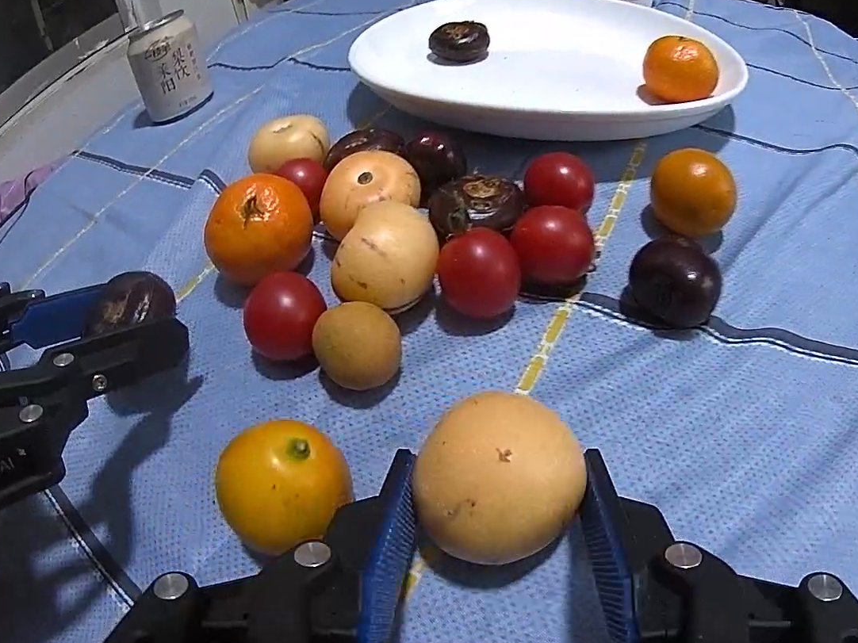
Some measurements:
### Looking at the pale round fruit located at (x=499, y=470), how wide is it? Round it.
4cm or so.

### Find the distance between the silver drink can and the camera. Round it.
Its depth is about 27cm.

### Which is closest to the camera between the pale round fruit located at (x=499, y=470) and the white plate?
The pale round fruit is nearer.

